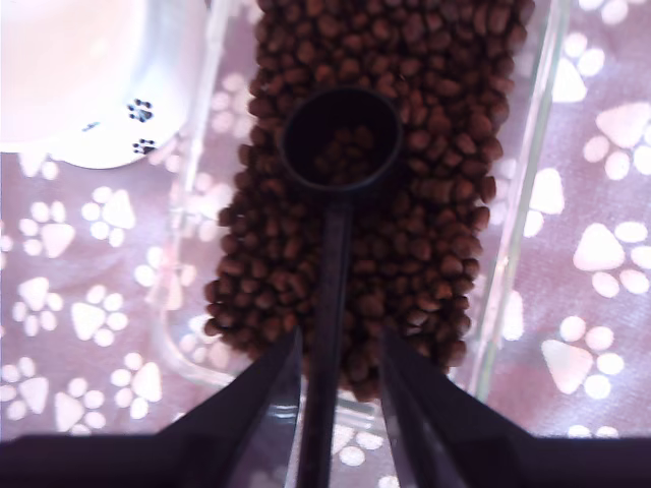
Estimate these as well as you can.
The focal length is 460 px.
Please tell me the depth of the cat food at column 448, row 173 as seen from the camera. Roughly 17.3cm from the viewpoint.
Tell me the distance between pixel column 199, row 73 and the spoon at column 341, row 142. I'd say 9.5cm.
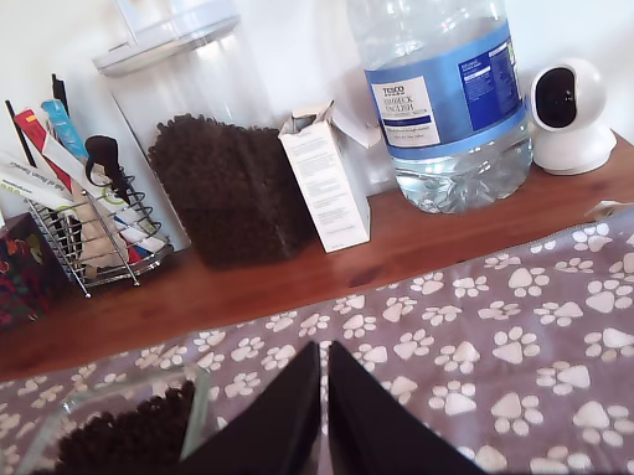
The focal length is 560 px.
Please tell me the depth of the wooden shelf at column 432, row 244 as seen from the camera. Roughly 58.1cm from the viewpoint.
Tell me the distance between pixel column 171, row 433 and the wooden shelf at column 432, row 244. I'd say 32.1cm.
